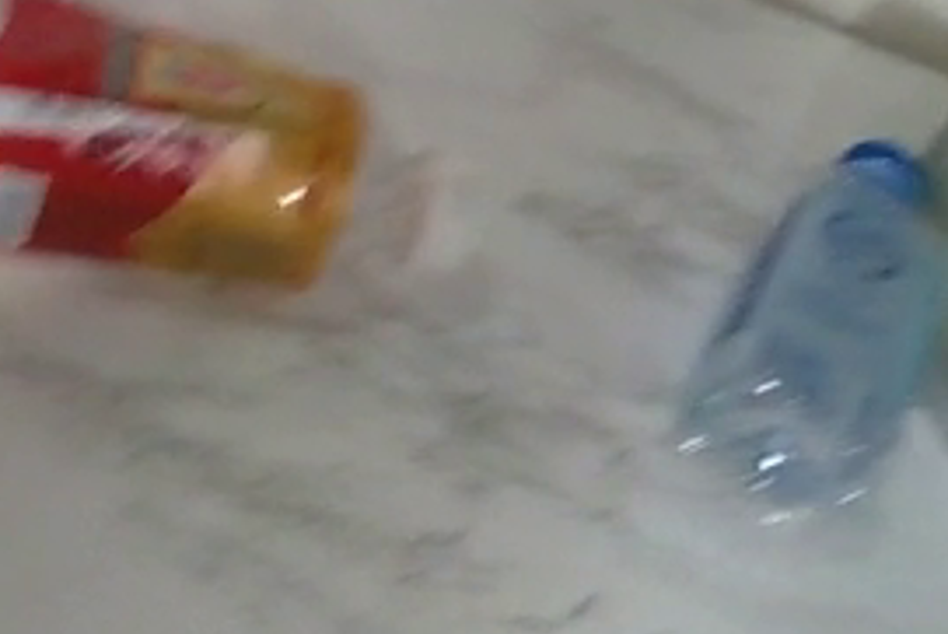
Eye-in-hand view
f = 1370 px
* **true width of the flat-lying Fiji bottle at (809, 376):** 2.3 inches
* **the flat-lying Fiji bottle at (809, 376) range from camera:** 14.9 inches
